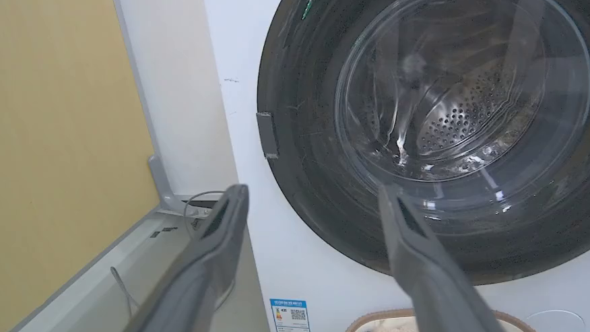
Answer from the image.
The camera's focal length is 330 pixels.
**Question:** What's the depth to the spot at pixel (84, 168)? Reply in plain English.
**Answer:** I'd estimate 90.0cm.

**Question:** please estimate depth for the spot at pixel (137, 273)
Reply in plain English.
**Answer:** It's about 97.3cm away.

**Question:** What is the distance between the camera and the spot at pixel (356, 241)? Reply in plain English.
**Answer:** Around 47.2cm.

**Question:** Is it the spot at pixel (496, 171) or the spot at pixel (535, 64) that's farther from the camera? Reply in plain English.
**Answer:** Farther: the spot at pixel (496, 171)

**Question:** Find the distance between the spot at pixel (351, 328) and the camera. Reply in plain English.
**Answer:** I'd say 50.9cm.

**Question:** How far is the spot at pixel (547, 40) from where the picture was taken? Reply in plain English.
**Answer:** I'd say 35.8cm.

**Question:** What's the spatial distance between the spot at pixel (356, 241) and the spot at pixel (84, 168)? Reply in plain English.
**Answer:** That's roughly 77.7cm.

